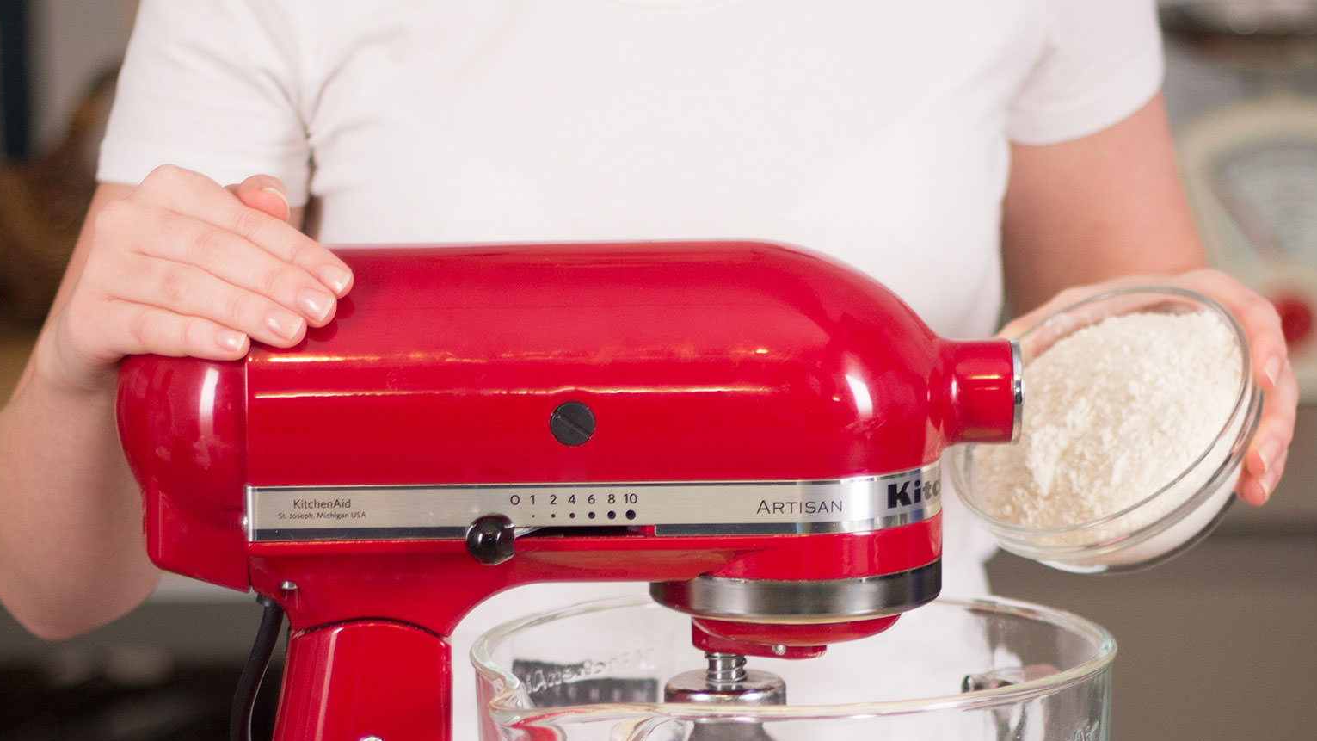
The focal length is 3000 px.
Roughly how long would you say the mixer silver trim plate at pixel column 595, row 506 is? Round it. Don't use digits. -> Twenty-three centimetres.
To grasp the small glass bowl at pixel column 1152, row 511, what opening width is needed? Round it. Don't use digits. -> Eleven centimetres.
